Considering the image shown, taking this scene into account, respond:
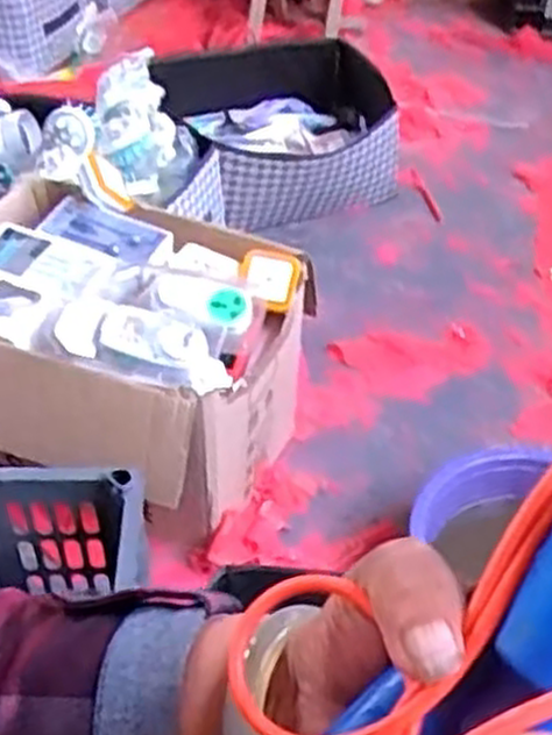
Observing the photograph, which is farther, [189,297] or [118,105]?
[118,105]

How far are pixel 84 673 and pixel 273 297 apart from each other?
2.557 feet

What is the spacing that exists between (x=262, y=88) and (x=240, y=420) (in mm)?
992

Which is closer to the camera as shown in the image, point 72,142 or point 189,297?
point 189,297

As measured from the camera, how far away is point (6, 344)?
3.196 ft

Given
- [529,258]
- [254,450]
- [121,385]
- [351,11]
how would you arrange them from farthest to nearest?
[351,11] → [529,258] → [254,450] → [121,385]

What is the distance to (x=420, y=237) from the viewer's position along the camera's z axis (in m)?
1.609

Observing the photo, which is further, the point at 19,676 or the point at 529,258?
the point at 529,258

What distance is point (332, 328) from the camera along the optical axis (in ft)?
4.562

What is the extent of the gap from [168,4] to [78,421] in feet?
5.765

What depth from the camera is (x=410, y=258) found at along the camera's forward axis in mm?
1570

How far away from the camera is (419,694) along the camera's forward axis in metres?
0.215

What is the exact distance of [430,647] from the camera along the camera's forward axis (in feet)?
0.674

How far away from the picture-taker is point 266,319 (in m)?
1.055

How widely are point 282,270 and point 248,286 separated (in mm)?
45

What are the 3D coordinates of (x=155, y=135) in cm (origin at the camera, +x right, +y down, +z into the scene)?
(-18.4, -35.0, 146.9)

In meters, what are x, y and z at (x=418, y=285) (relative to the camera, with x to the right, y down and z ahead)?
(0.235, -0.131, 1.529)

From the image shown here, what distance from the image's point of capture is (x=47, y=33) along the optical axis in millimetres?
2218

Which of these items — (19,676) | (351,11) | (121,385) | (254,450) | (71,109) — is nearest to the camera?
(19,676)

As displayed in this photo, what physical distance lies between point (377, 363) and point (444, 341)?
0.118m

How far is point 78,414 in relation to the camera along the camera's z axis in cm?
96.4

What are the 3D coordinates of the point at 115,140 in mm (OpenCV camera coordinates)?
(-230, -322, 1382)

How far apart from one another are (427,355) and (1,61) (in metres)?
1.314
